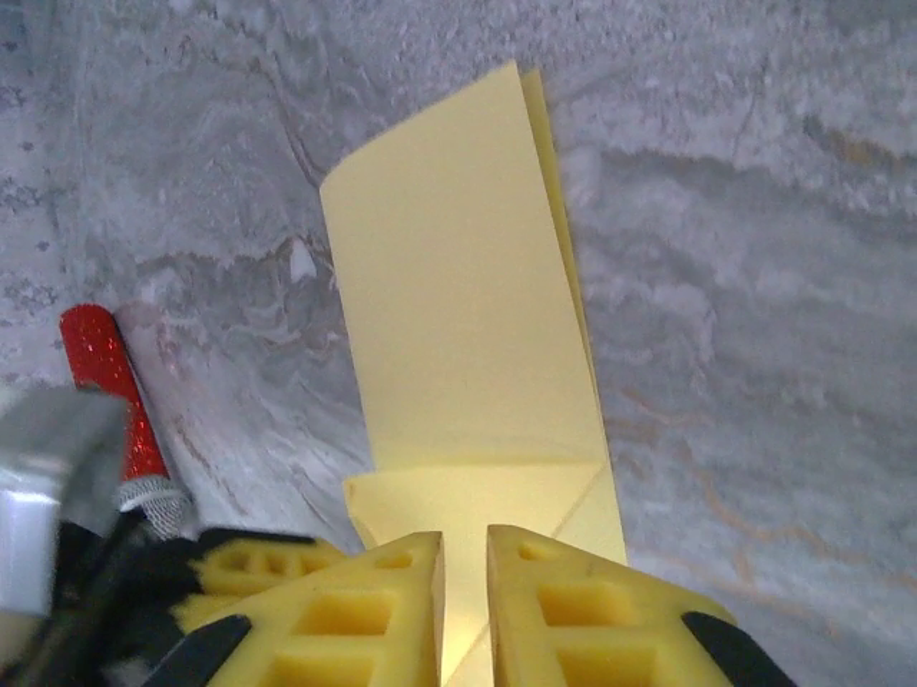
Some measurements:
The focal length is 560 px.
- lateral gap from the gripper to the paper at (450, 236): Left 0.004 metres.
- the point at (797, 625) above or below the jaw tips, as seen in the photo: Below.
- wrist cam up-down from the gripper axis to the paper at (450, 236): Up 0.029 metres.
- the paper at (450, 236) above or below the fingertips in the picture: Above.
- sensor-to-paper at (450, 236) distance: 0.169 metres.
